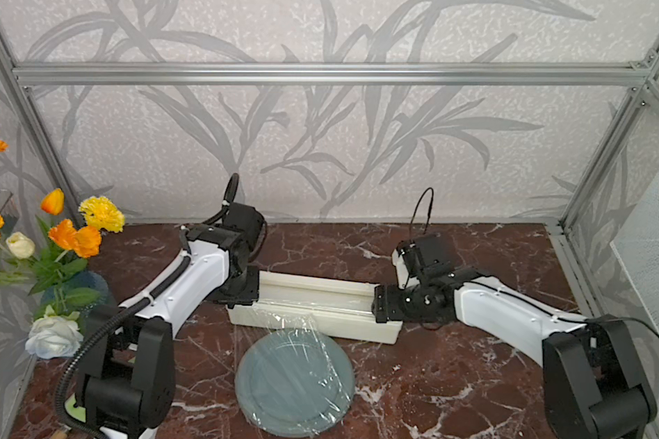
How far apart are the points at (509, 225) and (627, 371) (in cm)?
75.9
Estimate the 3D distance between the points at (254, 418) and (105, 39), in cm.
73.3
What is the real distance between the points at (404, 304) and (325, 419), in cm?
24.3
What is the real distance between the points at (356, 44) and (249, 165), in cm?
35.3
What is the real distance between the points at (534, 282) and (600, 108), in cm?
37.9
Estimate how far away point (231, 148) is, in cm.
111.8
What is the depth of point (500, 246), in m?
1.19
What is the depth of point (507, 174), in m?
1.18
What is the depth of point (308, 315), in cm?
97.0
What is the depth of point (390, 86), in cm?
101.2
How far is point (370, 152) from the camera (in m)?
1.13
